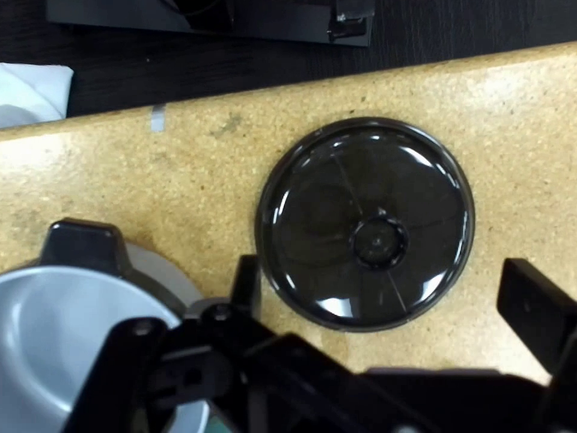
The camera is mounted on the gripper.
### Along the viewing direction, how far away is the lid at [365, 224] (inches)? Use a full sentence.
The lid at [365, 224] is at a depth of 9.6 inches.

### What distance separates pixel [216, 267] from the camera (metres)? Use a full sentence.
In camera coordinates, pixel [216, 267] has a depth of 0.256 metres.

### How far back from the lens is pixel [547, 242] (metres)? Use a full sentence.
Pixel [547, 242] appears at a camera distance of 0.262 metres.

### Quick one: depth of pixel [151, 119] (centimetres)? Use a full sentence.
From where the picture was taken, pixel [151, 119] is about 23.6 centimetres away.

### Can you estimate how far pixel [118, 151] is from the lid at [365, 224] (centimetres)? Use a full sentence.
The lid at [365, 224] and pixel [118, 151] sit about 13.9 centimetres from each other.

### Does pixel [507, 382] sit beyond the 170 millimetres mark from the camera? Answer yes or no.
no

